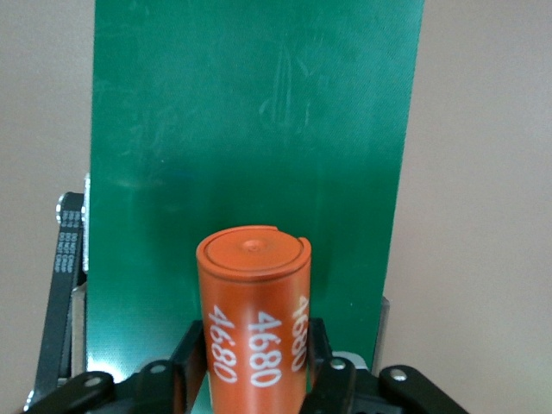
Query: what's the real distance the surface at (x=533, y=52) to the surface at (x=114, y=91)
Result: 29.4 cm
Query: Does the photo show an orange cylinder?
Result: yes
